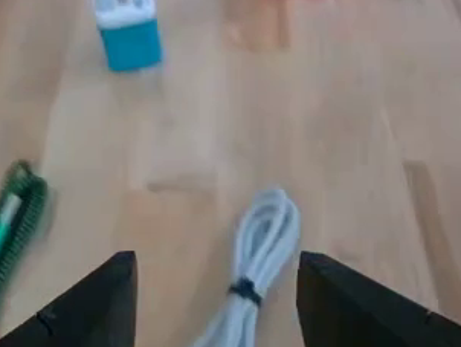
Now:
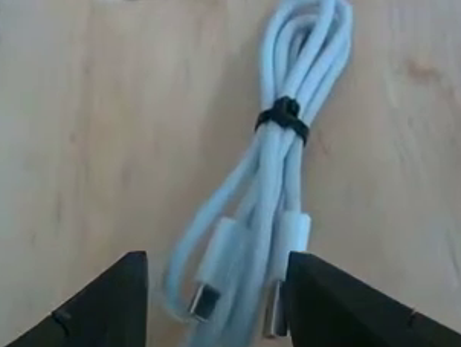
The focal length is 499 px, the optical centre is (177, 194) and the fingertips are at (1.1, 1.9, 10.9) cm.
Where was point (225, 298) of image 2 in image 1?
out of view
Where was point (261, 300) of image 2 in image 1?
out of view
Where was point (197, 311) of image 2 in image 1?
out of view
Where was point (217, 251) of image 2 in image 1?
out of view
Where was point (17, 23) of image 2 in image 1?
[71, 204]
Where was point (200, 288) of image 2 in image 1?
out of view
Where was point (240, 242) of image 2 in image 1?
out of view
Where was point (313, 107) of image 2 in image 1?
[266, 282]
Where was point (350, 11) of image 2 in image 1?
[297, 213]
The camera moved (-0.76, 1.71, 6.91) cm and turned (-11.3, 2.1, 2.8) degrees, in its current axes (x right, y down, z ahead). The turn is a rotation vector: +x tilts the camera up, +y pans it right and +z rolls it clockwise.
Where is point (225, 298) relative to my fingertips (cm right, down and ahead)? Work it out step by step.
Match in image 1: out of view, so can't triangulate
Estimated depth ≈ 10.8 cm
Right of the camera = (x − centre x) × depth / focal length = (225 − 177) × 10.8 / 499 = 1.0 cm
Down from the camera = (y − centre y) × depth / focal length = (298 − 194) × 10.8 / 499 = 2.3 cm
Offset = (right, down, depth) − fingertips = (1.0, 2.3, 10.8) − (1.1, 1.9, 10.9) = (-0.1, 0.4, -0.1) cm
Between the fingers? yes
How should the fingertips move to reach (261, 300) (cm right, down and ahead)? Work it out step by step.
Match in image 1: out of view, so can't triangulate
Estimated depth ≈ 11.0 cm
Right of the camera = (x − centre x) × depth / focal length = (261 − 177) × 11.0 / 499 = 1.9 cm
Down from the camera = (y − centre y) × depth / focal length = (300 − 194) × 11.0 / 499 = 2.3 cm
Offset = (right, down, depth) − fingertips = (1.9, 2.3, 11.0) − (1.1, 1.9, 10.9) = (0.8, 0.4, 0.1) cm
Between the fingers? yes
